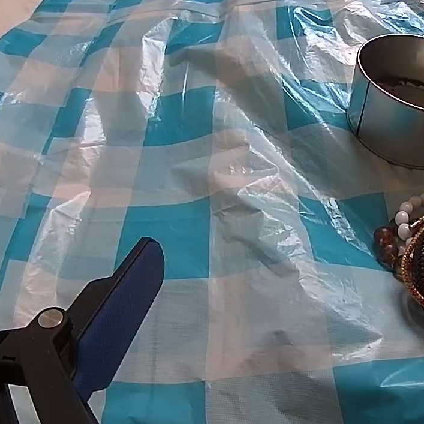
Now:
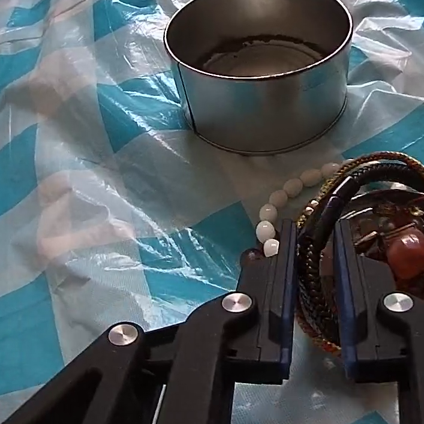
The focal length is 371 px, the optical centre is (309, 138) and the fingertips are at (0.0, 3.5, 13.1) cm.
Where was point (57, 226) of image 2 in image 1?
[231, 167]
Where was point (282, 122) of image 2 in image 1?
out of view
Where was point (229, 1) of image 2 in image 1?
[403, 47]
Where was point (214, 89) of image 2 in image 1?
[385, 108]
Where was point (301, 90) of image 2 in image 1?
out of view
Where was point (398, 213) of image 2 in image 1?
out of view
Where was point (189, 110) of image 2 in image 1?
[359, 117]
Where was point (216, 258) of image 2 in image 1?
[355, 226]
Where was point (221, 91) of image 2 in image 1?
[390, 110]
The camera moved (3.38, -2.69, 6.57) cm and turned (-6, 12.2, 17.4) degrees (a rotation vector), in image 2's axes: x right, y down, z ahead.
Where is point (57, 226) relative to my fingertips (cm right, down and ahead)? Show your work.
In image 1: (231, 167)
Lens distortion: too large to triangulate
Estimated depth ≈ 15.0 cm
Right of the camera ≈ -12.5 cm
Down from the camera ≈ 4.4 cm
Offset = (right, down, depth) - fingertips = (-12.5, 4.4, 15.0) - (0.0, 3.5, 13.1) = (-12.5, 0.9, 1.9) cm
Between the fingers? no
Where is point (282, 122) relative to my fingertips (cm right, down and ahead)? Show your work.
In image 1: out of view, so can't triangulate
Estimated depth ≈ 17.4 cm
Right of the camera = (x - centre x) · depth / focal length = (282 - 309) · 17.4 / 371 = -1.3 cm
Down from the camera = (y - centre y) · depth / focal length = (122 - 138) · 17.4 / 371 = -0.8 cm
Offset = (right, down, depth) - fingertips = (-1.3, -0.8, 17.4) - (0.0, 3.5, 13.1) = (-1.3, -4.3, 4.3) cm
Between the fingers? no
